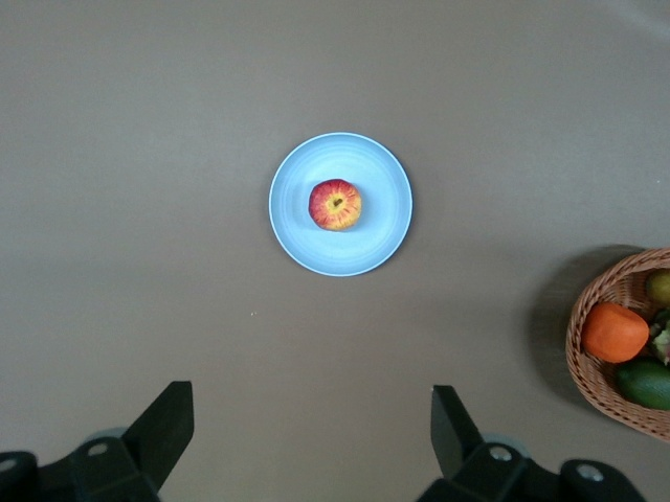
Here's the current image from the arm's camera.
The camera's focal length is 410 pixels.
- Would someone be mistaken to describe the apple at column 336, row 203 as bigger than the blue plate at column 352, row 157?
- Yes.
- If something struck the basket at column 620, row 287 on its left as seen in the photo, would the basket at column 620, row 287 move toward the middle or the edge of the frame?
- The edge.
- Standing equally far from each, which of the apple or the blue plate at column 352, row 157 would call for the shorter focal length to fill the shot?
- The blue plate.
